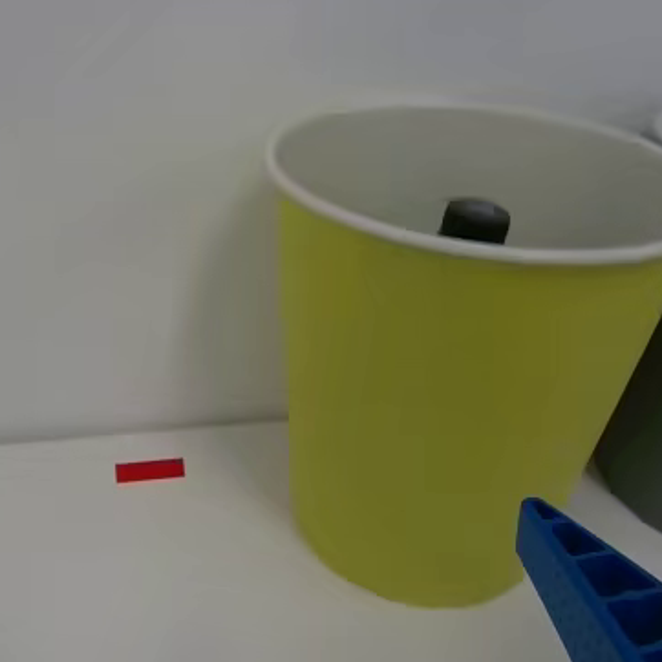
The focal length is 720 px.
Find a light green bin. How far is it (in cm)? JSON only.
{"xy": [452, 408], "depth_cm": 31.4}
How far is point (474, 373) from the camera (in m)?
0.299
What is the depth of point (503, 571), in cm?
39.2
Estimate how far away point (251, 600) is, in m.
0.401
